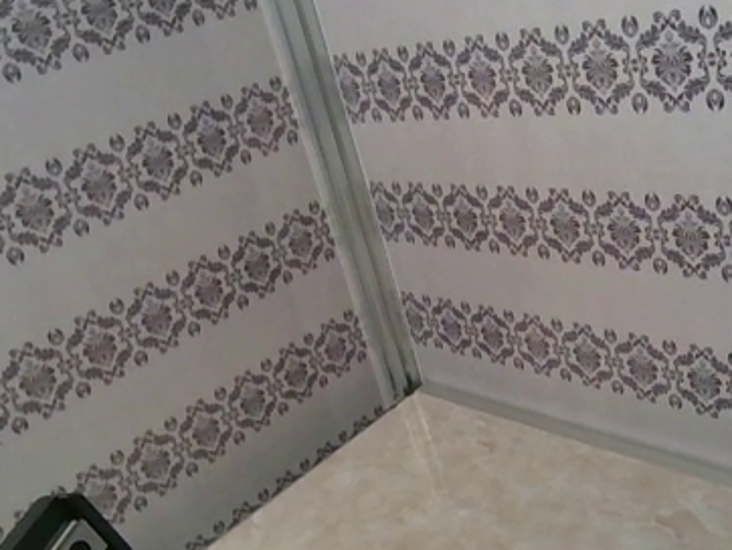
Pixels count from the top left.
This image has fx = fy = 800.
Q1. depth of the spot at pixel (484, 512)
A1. 68.5 centimetres

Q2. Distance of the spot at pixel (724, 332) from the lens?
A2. 61.6 centimetres

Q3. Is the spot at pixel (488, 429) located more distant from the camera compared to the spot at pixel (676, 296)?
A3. yep

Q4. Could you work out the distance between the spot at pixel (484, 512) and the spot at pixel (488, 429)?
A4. 12.9 centimetres

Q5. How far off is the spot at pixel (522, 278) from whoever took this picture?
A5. 76.3 centimetres

